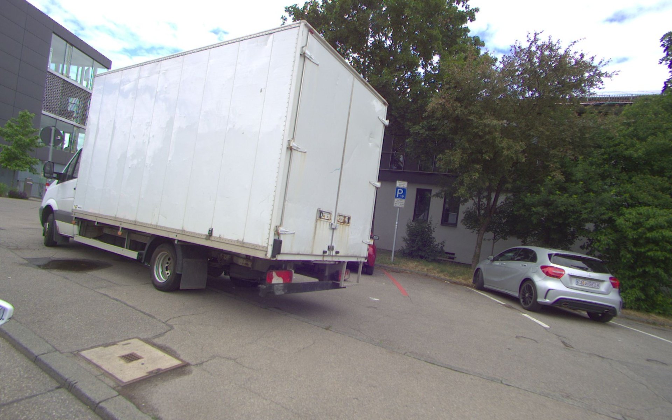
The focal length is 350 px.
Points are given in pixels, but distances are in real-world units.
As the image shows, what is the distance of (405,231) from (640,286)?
33.6 feet

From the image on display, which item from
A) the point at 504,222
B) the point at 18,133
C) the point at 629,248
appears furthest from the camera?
the point at 18,133

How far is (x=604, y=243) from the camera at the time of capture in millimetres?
9919

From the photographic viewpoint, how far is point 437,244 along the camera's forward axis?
18090 mm

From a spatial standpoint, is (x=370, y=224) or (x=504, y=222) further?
(x=504, y=222)

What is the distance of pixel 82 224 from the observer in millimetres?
6420

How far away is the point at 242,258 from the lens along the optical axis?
4.78 metres

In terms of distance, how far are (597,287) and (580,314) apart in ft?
4.80

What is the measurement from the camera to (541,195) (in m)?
10.3

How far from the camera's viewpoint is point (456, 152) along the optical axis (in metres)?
10.6

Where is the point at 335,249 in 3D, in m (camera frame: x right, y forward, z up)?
(-0.03, 4.71, -0.39)

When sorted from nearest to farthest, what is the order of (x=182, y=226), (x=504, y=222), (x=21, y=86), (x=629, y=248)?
(x=182, y=226) → (x=629, y=248) → (x=504, y=222) → (x=21, y=86)

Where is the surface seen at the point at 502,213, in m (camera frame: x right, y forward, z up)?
(6.53, 13.68, 0.21)

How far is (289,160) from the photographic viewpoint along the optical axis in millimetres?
3791

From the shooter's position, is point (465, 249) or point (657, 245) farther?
point (465, 249)

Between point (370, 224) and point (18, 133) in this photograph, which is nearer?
point (370, 224)

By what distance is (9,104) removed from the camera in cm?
2404

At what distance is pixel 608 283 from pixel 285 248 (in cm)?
704

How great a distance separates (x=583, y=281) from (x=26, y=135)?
2988 centimetres

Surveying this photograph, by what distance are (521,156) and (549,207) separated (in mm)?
1889

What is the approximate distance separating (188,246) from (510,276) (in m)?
7.42

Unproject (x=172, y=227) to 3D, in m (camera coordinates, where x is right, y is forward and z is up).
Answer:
(-2.25, 4.69, -0.11)

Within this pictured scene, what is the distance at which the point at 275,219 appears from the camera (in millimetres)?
3770
